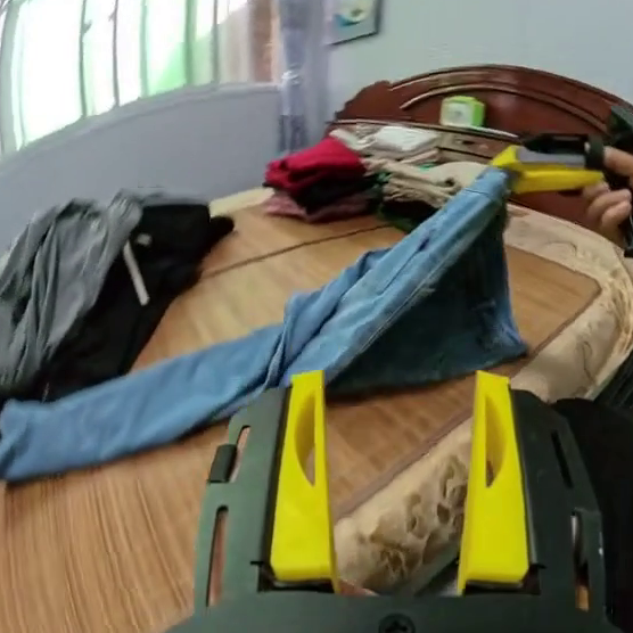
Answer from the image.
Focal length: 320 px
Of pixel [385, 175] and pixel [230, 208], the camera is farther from pixel [230, 208].
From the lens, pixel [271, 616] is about 4.1 cm away.
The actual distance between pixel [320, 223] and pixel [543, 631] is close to 108.8 cm.
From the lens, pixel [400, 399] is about 40.2 cm away.
